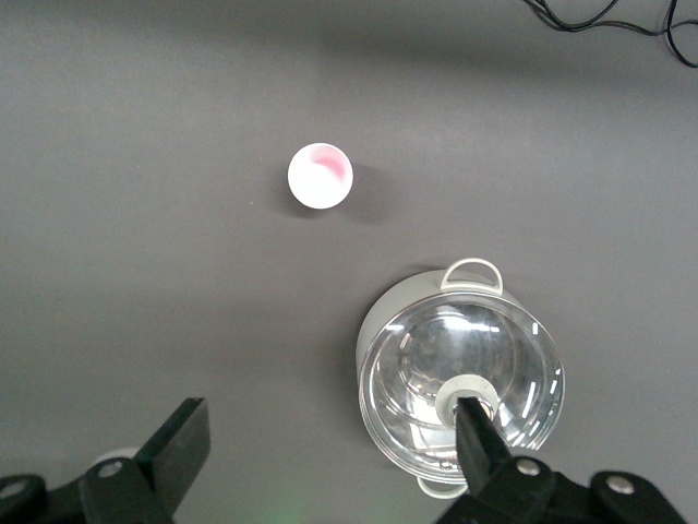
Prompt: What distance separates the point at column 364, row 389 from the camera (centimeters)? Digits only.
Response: 50.0

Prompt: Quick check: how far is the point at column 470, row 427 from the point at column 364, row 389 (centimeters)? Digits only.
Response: 38.5

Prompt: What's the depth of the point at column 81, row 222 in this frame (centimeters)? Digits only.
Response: 60.1

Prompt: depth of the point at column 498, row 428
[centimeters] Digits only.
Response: 53.3

